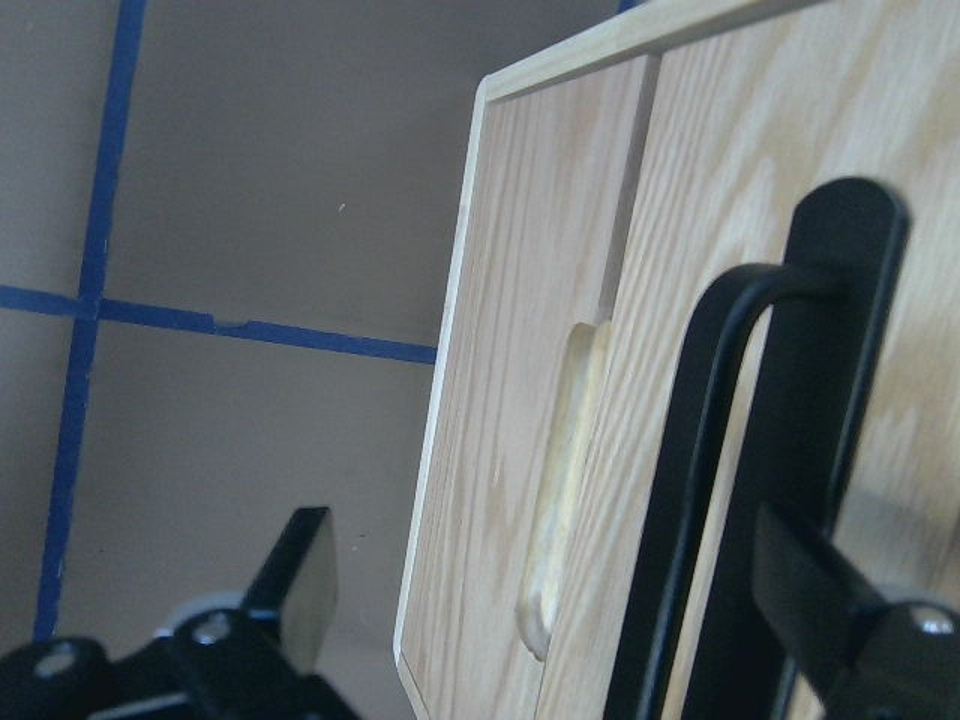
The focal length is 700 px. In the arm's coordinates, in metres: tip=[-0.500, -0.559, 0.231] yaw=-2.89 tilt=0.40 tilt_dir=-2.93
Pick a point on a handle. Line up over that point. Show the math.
Handle: pixel (705, 497)
Spot straight below the gripper: (349, 343)
Gap right in the image ≈ 0.026 m
Gap up in the image ≈ 0.013 m (as if seen from straight overhead; perspective puts the point's pixel below the landing spot)
Image right, in the arm's axes = (cos(yaw), sin(yaw)) = (cos(-2.89), sin(-2.89)) = (-0.969, -0.249)
Image up, in the arm's axes = (-sin(yaw), cos(yaw)) = (0.249, -0.969)
Move = gap right * image right + gap up * image up = 0.026 * (-0.969, -0.249) + 0.013 * (0.249, -0.969) = (-0.022, -0.019) m
Target = tip + move = (-0.500, -0.559) + (-0.022, -0.019) = (-0.522, -0.578) m
Length of the move = sqrt((-0.022)^2 + (-0.019)^2) = 0.029 m
Lined up already (within 0.02 m)? 0.029 >= 0.02, so no
